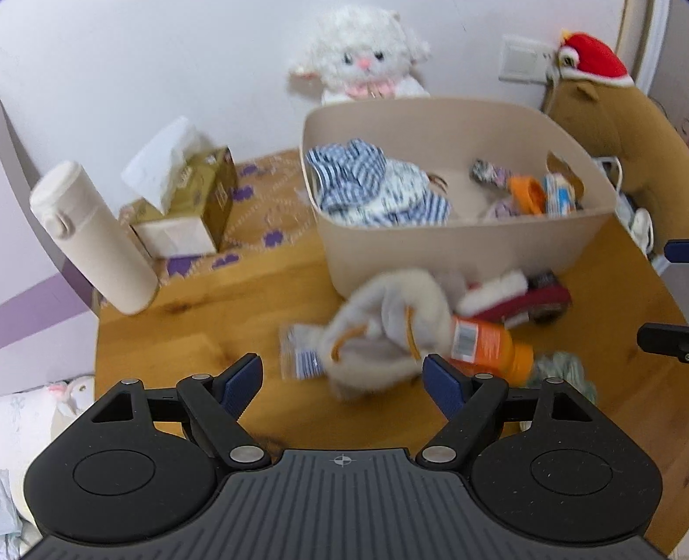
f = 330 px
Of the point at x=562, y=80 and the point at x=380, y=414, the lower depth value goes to the point at x=380, y=414.
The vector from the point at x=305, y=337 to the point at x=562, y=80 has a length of 64.5 cm.
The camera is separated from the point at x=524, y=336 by 28.1 cm.
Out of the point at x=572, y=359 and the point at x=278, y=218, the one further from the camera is the point at x=278, y=218.
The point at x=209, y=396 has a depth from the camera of 8.4 cm.
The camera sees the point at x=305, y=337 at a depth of 27.7 cm.
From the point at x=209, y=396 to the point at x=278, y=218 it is 32.6 cm.
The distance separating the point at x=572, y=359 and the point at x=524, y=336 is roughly 5.7 cm.
